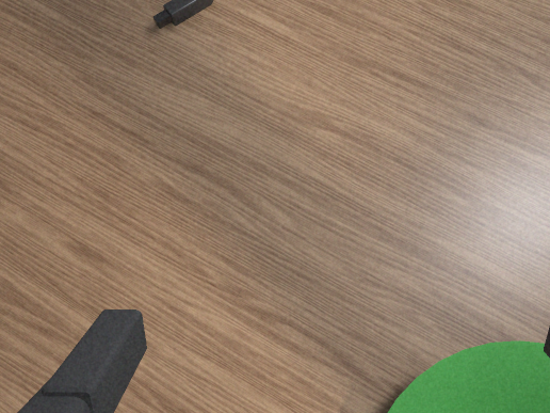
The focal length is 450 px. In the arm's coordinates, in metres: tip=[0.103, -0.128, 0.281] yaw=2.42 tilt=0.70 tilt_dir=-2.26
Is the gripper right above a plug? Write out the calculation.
Plug: pixel (179, 11)
Going straight down, the gripper lands at: (317, 373)
Error right in the picture ≈ -0.108 m
Error up in the picture ≈ 0.280 m
Picture right, in the arm's axes = (cos(yaw), sin(yaw)) = (cos(2.42), sin(2.42)) = (-0.751, 0.661)
Picture up, in the arm's axes = (-sin(yaw), cos(yaw)) = (-0.661, -0.751)
Move = error right · picture right + error up · picture up = -0.108 · (-0.751, 0.661) + 0.280 · (-0.661, -0.751) = (-0.104, -0.282) m
Target = tip + move = (0.103, -0.128) + (-0.104, -0.282) = (-0.001, -0.410) m
Length of the move = √((-0.104)² + (-0.282)²) = 0.301 m
Lined up (within 0.02 m)? 0.301 ≥ 0.02, so no
